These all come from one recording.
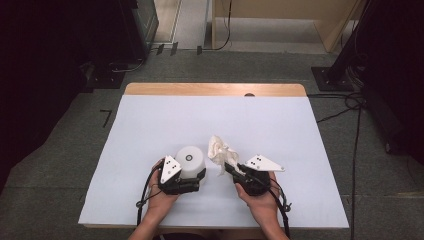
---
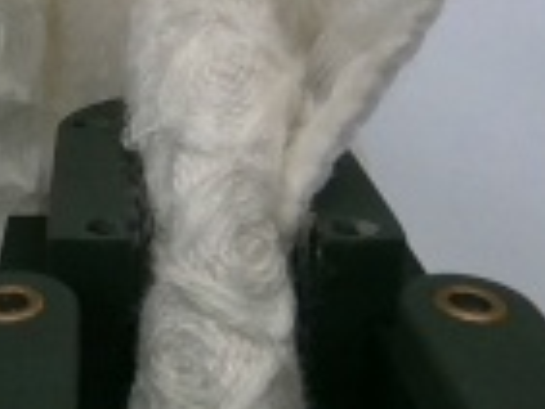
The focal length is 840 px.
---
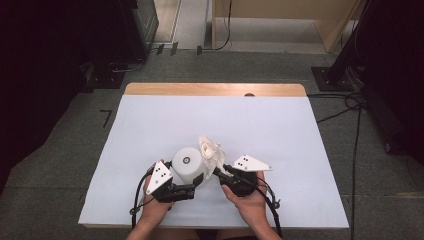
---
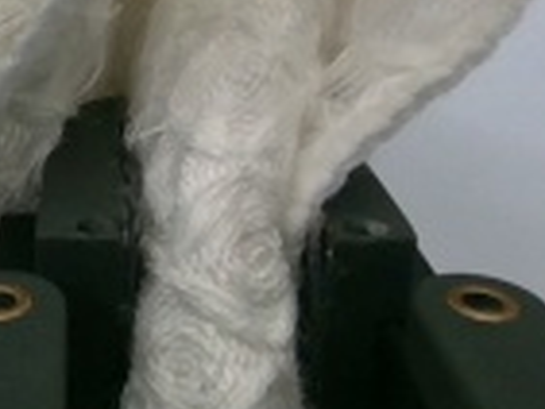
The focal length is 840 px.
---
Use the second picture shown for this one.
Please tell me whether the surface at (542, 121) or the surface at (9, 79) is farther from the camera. For the surface at (542, 121) versus the surface at (9, 79), the deeper object is the surface at (542, 121).
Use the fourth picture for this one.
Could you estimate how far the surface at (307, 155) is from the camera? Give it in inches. The distance from the camera to the surface at (307, 155) is 3.4 inches.
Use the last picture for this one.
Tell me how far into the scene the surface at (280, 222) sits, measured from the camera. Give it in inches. The distance between the lens and the surface at (280, 222) is 3.3 inches.
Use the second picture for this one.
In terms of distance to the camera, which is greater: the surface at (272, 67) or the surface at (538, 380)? Comparing how far the surface at (272, 67) and the surface at (538, 380) are from the camera, the farther is the surface at (272, 67).
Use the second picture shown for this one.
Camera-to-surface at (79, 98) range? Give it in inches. The depth of the surface at (79, 98) is 4.1 inches.
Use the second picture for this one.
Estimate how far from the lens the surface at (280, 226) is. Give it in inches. The surface at (280, 226) appears at a camera distance of 3.4 inches.
